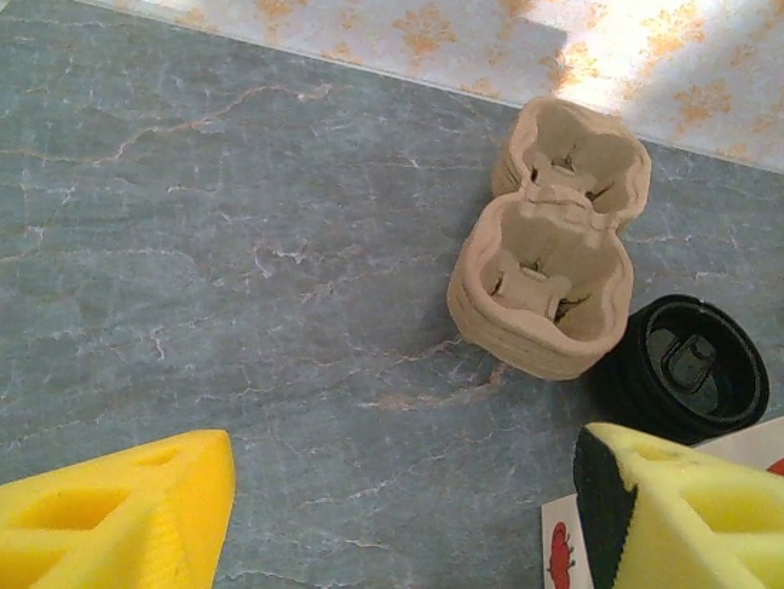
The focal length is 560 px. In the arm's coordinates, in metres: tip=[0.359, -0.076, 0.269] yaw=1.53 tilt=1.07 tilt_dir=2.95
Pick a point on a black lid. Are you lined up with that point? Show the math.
Black lid: pixel (686, 368)
Spot straight below the gripper: (287, 572)
Error right in the image ≈ 0.240 m
Error up in the image ≈ 0.114 m
Image right, in the arm's axes = (cos(yaw), sin(yaw)) = (cos(1.53), sin(1.53)) = (0.041, 0.999)
Image up, in the arm's axes = (-sin(yaw), cos(yaw)) = (-0.999, 0.041)
Move = error right · image right + error up · image up = 0.240 · (0.041, 0.999) + 0.114 · (-0.999, 0.041) = (-0.104, 0.244) m
New position = tip + move = (0.359, -0.076) + (-0.104, 0.244) = (0.255, 0.168) m
Distance to move = √((-0.104)² + 0.244²) = 0.265 m
Lined up (within 0.02 m)? 0.265 ≥ 0.02, so no
